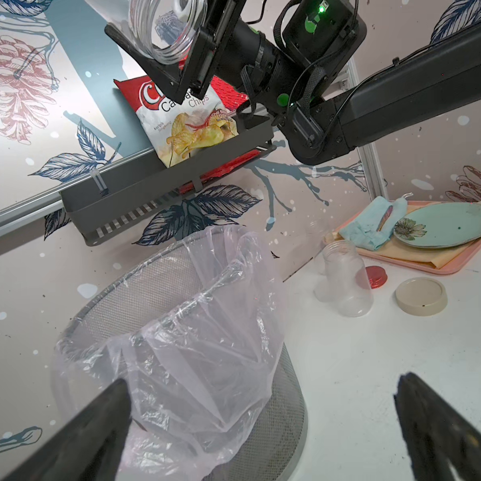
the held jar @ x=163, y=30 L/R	left
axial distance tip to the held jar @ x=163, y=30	256 millimeters
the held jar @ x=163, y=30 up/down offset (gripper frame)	136 millimeters up
